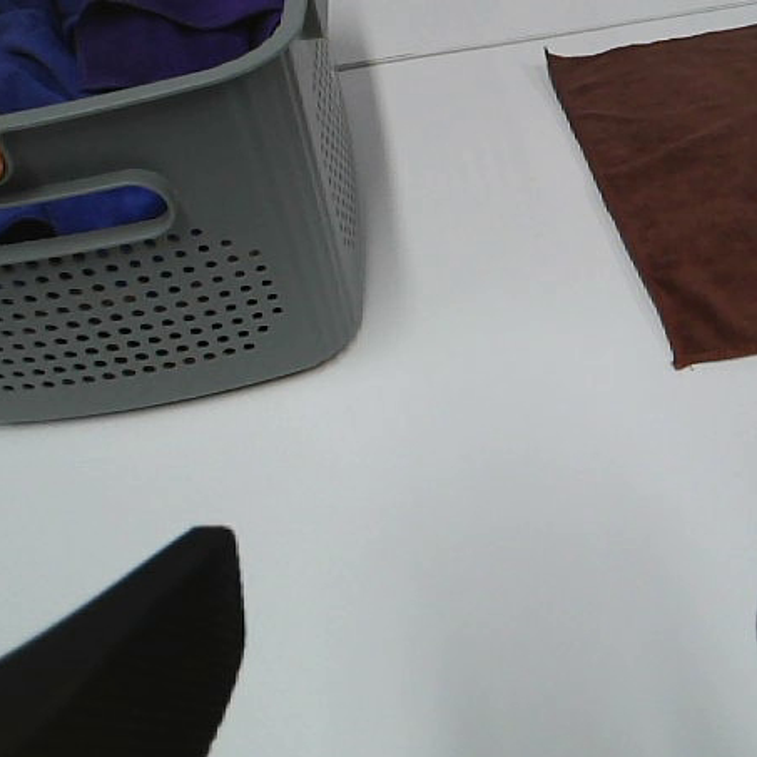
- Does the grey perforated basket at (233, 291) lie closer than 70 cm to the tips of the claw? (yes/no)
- Yes
